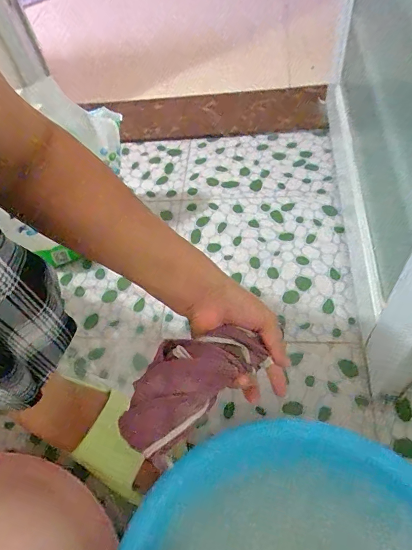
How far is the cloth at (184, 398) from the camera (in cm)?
36.9
